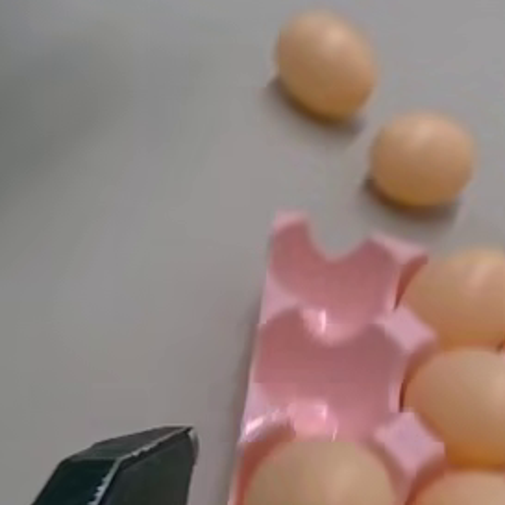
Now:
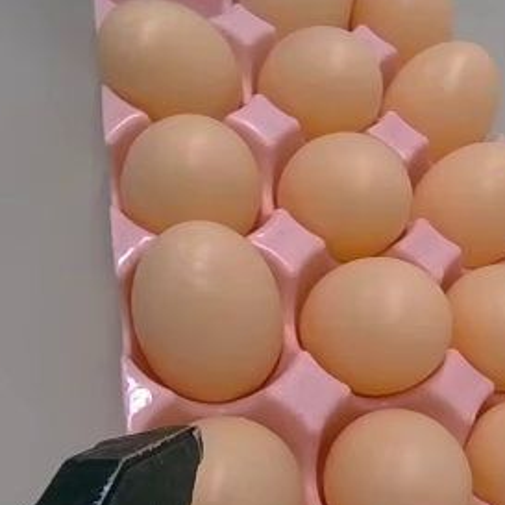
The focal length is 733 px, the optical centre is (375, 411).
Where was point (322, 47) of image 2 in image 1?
[485, 373]
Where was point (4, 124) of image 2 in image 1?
[142, 382]
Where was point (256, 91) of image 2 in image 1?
[404, 399]
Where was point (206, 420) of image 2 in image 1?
out of view
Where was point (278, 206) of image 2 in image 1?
out of view
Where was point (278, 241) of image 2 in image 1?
out of view
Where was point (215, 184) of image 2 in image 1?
out of view
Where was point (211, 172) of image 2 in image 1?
out of view
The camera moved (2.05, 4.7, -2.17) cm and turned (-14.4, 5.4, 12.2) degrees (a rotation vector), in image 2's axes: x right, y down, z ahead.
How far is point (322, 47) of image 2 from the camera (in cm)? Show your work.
Match in image 1: (485, 373)
Lens distortion: small
Corrected for the turn = (485, 373) rotated by (14.4, -5.4, -12.2) degrees = (388, 168)
Disparity in y = 168 - 47 = 121 px
Pixels from centre = 168 - 411 = -243 px
Depth = (focal length × move down - pixels from centre × move ahead) / disparity = (733 × 4.7 - (-243) × (-2.17)) / 121 = (3445.1 - 527.31) / 121 = 2917.79 / 121 = 24.1 cm
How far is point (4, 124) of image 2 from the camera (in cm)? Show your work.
Match in image 1: (142, 382)
Lens distortion: small
Corrected for the turn = (142, 382) rotated by (14.4, -5.4, -12.2) degrees = (33, 251)
Disparity in y = 251 - 124 = 127 px
Pixels from centre = 251 - 411 = -160 px
Depth = (focal length × move down - pixels from centre × move ahead) / disparity = (733 × 4.7 - (-160) × (-2.17)) / 127 = (3445.1 - 347.2) / 127 = 3097.9 / 127 = 24.4 cm
